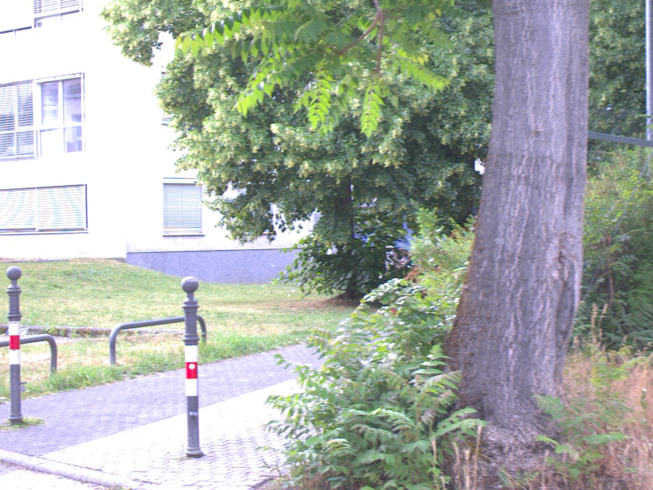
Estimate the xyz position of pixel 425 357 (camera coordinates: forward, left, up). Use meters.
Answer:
(7.34, -0.51, -0.58)

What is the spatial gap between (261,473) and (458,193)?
14733 millimetres

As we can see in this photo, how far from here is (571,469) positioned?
6649mm

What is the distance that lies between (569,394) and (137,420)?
3.94 m

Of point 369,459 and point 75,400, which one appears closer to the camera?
point 369,459

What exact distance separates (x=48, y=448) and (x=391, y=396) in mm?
2847

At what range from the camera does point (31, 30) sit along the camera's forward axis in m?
41.6

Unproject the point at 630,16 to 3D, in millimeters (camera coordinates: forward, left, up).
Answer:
(21430, -4615, 3449)

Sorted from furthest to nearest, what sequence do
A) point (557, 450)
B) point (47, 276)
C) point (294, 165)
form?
point (47, 276)
point (294, 165)
point (557, 450)

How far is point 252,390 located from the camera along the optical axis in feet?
38.2

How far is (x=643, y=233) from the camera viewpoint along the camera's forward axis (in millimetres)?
9473

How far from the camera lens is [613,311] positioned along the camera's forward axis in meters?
9.01

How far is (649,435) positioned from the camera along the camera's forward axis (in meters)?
6.89

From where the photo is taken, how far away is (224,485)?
758 centimetres

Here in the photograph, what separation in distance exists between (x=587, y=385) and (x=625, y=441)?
677mm

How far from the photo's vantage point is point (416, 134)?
71.5ft

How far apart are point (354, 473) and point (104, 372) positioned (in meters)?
6.33

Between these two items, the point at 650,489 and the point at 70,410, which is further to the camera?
the point at 70,410

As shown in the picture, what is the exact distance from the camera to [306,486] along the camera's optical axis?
6990 millimetres

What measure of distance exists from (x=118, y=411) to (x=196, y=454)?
86.5 inches

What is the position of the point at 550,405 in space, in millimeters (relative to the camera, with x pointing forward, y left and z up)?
(6659, -1059, -752)

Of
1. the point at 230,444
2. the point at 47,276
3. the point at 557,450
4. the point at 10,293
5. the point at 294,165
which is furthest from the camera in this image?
the point at 47,276
